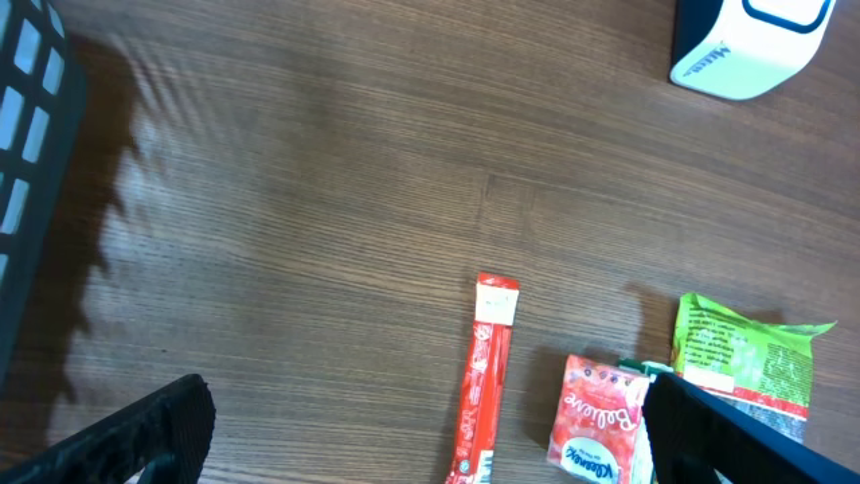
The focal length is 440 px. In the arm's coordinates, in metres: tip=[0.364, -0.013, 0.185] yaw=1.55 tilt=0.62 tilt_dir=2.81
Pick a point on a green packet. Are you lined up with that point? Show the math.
Green packet: at (742, 356)
Spot straight below the gripper: (365, 331)
Offset right in the image ≈ 0.273 m
Offset up in the image ≈ -0.018 m
Image right, in the arm's axes = (cos(yaw), sin(yaw)) = (cos(1.55), sin(1.55)) = (0.021, 1.000)
Image up, in the arm's axes = (-sin(yaw), cos(yaw)) = (-1.000, 0.021)
Move = offset right × image right + offset up × image up = 0.273 × (0.021, 1.000) + (-0.018) × (-1.000, 0.021) = (0.024, 0.273) m
New position = tip + move = (0.364, -0.013) + (0.024, 0.273) = (0.388, 0.260) m
Length of the move = √(0.024² + 0.273²) = 0.274 m
Lined up (within 0.02 m)? 0.274 ≥ 0.02, so no
